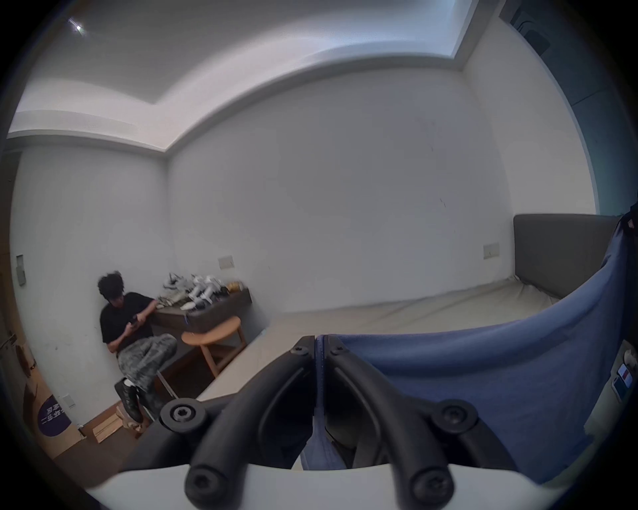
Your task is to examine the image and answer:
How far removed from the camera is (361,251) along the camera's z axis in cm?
127.6

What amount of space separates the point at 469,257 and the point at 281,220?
1434 millimetres

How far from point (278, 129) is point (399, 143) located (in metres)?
0.926

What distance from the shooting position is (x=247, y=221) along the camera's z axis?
1442 mm

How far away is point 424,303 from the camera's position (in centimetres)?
111.9

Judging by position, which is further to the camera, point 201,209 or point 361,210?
point 201,209

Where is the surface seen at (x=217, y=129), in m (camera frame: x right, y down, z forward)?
(-0.985, -1.219, 1.387)

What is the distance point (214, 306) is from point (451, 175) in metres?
1.895

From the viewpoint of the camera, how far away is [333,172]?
1.232 meters

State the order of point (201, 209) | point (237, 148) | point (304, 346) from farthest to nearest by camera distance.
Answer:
1. point (201, 209)
2. point (237, 148)
3. point (304, 346)

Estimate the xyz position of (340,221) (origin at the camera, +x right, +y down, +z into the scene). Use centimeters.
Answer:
(14.4, -23.3, 127.7)

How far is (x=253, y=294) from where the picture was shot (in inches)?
60.46

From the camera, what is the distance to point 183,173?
154.9 centimetres

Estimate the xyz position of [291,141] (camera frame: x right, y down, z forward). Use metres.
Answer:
(-0.207, -0.872, 1.259)

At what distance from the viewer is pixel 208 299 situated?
1181 mm

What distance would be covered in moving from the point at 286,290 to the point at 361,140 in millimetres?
1249

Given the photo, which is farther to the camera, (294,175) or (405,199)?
(294,175)

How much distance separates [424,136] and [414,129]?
8.7 centimetres

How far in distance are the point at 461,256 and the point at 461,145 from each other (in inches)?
32.60

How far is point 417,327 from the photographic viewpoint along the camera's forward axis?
0.892m

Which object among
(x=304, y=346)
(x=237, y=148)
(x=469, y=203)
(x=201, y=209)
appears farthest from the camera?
(x=201, y=209)

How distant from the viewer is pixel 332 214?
1.280m

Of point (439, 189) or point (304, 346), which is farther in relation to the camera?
point (439, 189)
